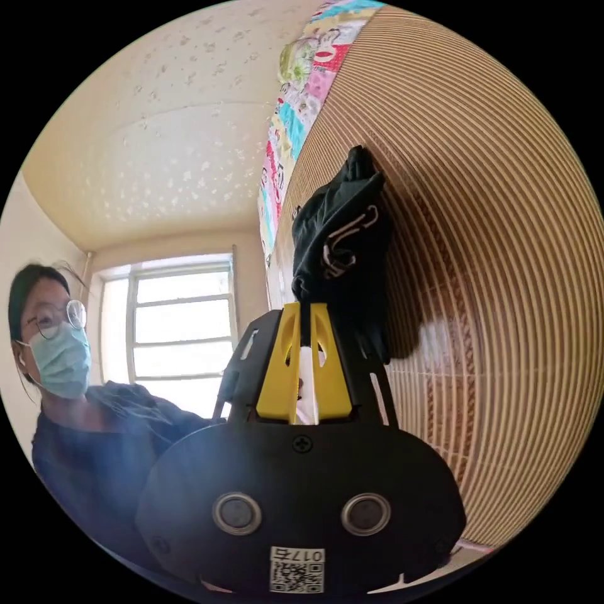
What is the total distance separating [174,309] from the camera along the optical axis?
62.69 inches

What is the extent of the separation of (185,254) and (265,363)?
6.450 feet

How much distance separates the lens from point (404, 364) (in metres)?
0.180

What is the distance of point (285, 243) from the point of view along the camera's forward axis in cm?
66.7

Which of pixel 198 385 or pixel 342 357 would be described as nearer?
pixel 342 357

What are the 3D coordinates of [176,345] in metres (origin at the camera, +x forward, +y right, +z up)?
(1.532, -1.308, -0.386)

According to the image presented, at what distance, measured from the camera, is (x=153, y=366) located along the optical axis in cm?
141.2

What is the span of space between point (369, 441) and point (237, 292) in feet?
5.557

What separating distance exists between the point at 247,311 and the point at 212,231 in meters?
0.963

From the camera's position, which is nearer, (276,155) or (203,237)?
(276,155)

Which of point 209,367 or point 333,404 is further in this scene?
point 209,367

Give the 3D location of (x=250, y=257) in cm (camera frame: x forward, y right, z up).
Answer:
(169.9, -53.7, 51.7)

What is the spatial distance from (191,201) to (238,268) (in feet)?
2.569

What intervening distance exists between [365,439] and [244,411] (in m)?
0.044

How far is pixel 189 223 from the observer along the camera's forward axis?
1.430 metres

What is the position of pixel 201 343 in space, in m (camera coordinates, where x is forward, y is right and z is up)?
(1.613, -1.036, -0.362)

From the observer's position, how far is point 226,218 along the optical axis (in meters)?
1.523

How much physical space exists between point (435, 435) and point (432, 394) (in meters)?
0.051

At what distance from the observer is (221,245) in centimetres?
165.7

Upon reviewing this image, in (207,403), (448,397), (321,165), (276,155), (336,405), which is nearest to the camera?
(336,405)

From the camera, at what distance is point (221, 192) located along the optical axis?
3.947ft

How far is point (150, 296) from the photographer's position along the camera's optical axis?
153.9cm

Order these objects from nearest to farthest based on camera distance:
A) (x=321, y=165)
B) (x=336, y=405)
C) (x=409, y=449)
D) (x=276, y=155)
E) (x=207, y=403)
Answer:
(x=409, y=449), (x=336, y=405), (x=321, y=165), (x=276, y=155), (x=207, y=403)
